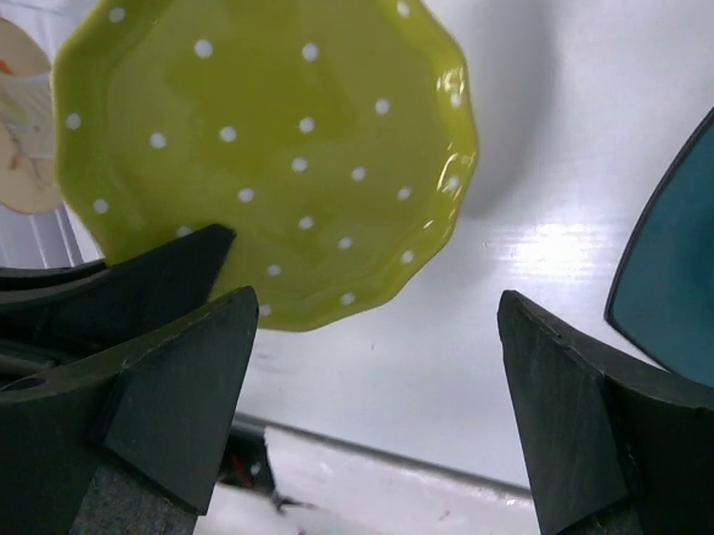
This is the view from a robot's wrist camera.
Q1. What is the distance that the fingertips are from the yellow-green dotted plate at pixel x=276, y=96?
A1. 11.5 centimetres

